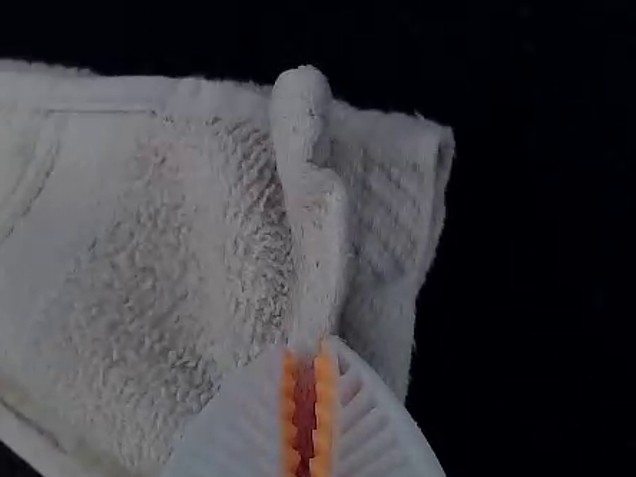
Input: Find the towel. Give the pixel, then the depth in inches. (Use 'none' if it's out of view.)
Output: column 141, row 259, 6 inches
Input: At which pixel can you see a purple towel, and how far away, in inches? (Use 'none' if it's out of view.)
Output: none
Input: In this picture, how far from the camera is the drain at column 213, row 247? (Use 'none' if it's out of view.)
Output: none
